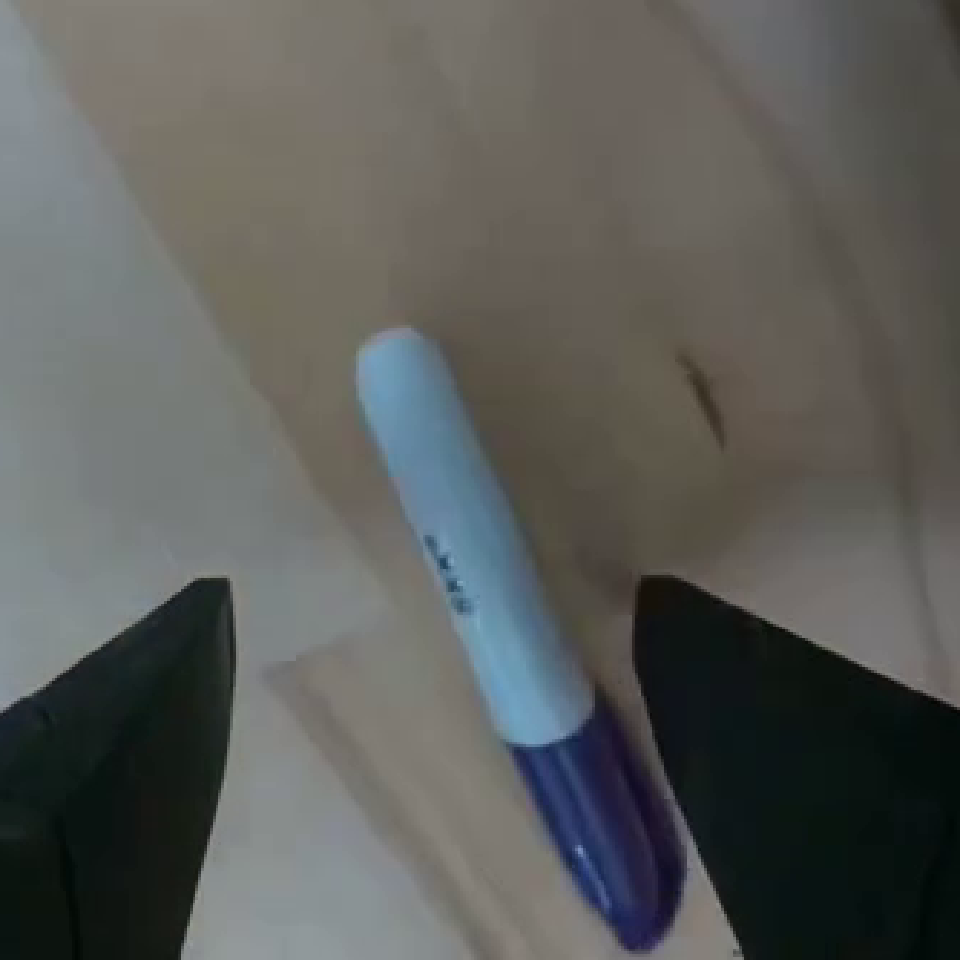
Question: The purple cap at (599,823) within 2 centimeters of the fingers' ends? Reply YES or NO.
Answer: NO

